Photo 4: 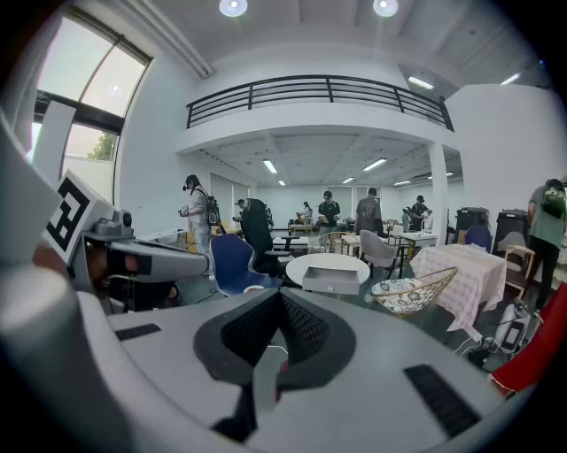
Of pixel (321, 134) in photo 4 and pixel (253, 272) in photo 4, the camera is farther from pixel (321, 134) in photo 4.
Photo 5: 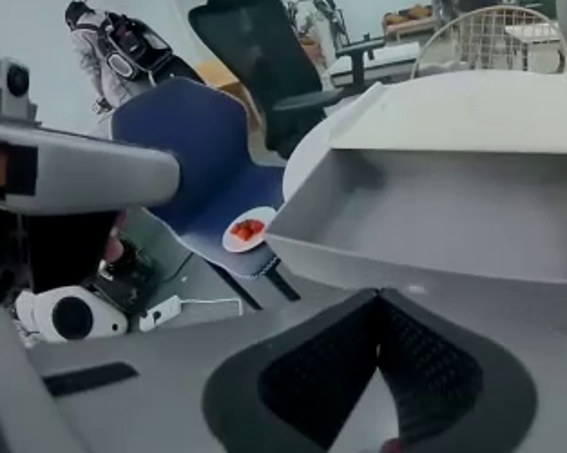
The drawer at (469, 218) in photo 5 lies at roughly 0.20m from the camera.
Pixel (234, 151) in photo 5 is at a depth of 0.97m.
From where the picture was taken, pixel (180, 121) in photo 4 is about 2.04m away.
